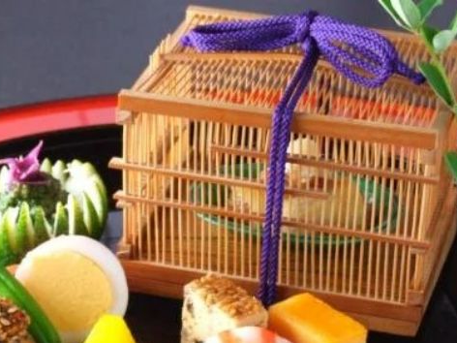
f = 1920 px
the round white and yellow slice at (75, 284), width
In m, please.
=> 0.037 metres.
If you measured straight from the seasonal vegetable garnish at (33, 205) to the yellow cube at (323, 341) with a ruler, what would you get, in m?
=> 0.129 metres.
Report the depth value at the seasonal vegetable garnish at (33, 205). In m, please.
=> 0.669 metres.
